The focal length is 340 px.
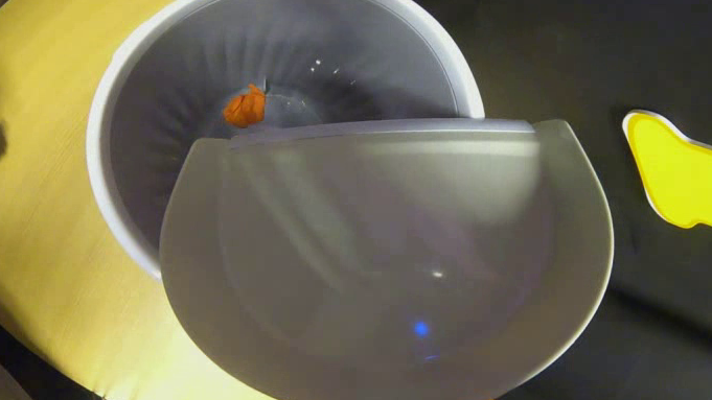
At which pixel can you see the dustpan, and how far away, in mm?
(390, 261), 154 mm

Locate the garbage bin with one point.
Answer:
[139,63]

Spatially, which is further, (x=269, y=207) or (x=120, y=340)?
(x=120, y=340)

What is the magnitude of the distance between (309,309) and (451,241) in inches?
3.01

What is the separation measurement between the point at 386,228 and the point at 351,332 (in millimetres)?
58

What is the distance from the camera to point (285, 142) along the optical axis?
0.17m

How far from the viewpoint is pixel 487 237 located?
0.493ft

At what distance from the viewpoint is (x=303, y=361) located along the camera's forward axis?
12.5 centimetres

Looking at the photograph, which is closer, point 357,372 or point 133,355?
point 357,372

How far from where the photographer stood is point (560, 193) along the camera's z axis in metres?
0.14

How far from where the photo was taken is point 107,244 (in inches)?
13.03

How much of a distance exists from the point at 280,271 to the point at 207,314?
0.147ft

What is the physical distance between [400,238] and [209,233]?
0.10 metres

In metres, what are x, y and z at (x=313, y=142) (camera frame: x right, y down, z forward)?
(-0.022, -0.033, 0.168)

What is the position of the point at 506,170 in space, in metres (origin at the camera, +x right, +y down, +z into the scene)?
(0.074, -0.018, 0.154)

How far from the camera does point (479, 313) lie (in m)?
0.14

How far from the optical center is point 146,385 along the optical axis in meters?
0.35

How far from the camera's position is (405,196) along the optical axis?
159 mm

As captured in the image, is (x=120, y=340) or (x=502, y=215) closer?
(x=502, y=215)
